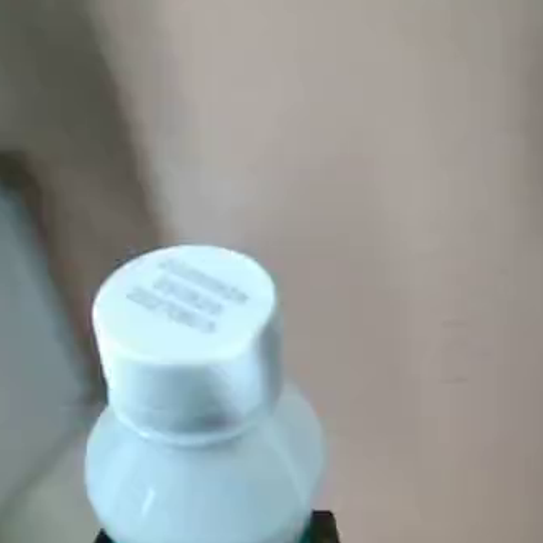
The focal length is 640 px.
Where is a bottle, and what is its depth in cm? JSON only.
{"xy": [204, 450], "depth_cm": 10.1}
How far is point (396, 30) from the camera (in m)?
0.21
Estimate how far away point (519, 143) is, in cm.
21.5
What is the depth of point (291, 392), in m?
0.12
